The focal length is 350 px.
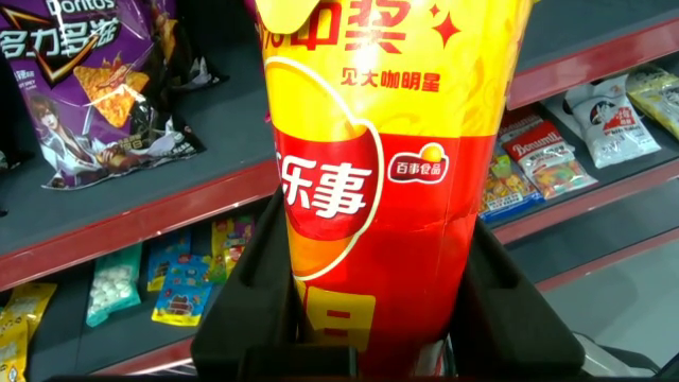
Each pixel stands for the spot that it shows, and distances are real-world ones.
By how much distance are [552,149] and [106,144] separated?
847 millimetres

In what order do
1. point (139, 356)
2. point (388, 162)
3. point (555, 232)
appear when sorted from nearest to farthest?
point (388, 162) → point (139, 356) → point (555, 232)

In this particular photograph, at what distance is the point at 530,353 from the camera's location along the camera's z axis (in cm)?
6.1

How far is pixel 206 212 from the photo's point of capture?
0.396 m

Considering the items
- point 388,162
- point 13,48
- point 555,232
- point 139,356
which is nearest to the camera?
point 388,162

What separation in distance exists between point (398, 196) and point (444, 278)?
0.89 inches

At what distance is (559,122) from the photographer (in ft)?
2.743

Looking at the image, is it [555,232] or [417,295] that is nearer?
[417,295]

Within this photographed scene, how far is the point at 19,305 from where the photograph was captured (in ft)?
2.654

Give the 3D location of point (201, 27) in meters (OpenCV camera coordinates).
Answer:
(-0.235, -0.279, 0.562)

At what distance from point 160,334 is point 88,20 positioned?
61.4cm

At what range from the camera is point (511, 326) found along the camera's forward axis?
0.066 metres

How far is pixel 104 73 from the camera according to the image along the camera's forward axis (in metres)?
0.369

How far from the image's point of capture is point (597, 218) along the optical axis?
3.309ft

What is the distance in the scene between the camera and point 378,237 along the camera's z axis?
66mm

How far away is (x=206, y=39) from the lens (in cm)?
55.4

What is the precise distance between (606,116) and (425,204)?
3.102ft

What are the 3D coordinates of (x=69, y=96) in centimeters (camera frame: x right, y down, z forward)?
(-29.7, -10.7, 36.5)

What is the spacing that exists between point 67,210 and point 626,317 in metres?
1.360

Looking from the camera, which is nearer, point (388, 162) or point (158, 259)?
point (388, 162)

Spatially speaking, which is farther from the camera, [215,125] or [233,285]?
[215,125]

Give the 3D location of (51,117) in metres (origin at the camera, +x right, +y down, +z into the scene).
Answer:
(-0.321, -0.085, 0.369)

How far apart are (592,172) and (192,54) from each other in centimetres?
84.4
